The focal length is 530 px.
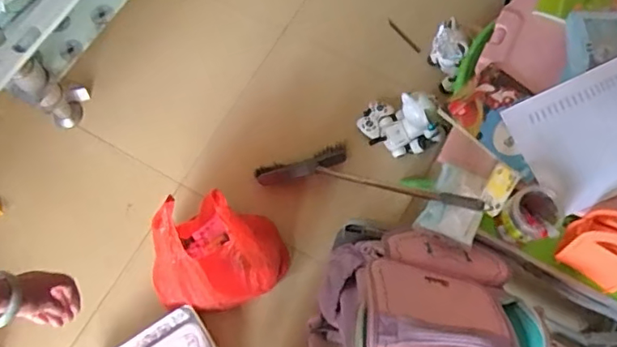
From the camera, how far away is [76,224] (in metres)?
1.549

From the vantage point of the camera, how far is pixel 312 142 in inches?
63.70

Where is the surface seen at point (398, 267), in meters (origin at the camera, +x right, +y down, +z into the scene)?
(0.145, 0.150, 0.855)

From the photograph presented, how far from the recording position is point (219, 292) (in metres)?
1.296

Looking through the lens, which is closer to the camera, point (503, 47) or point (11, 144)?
point (503, 47)

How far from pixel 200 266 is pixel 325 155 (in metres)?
0.482

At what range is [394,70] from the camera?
1.667 meters

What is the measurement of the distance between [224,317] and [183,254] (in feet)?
1.120

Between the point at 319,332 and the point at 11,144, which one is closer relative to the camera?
the point at 319,332

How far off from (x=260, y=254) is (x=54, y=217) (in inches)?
26.29

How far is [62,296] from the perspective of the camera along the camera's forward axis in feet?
2.482

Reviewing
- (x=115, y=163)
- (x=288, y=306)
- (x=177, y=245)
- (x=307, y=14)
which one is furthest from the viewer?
(x=307, y=14)

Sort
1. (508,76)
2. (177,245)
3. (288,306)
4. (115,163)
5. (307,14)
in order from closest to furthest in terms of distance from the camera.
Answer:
(508,76) < (177,245) < (288,306) < (115,163) < (307,14)

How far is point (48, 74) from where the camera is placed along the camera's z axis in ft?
4.595

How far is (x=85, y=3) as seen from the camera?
1.441 meters

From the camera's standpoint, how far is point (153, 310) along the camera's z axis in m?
1.466

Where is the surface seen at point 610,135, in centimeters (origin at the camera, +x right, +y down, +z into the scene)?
(51.2, -6.4, 90.5)

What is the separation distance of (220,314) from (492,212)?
0.836m

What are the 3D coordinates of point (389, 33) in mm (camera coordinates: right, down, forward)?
(265, -455, 1738)

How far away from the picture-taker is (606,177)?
89.1 cm

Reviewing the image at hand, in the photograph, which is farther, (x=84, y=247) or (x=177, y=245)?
(x=84, y=247)

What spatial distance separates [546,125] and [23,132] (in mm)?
1481

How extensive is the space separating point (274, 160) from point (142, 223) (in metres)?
0.424
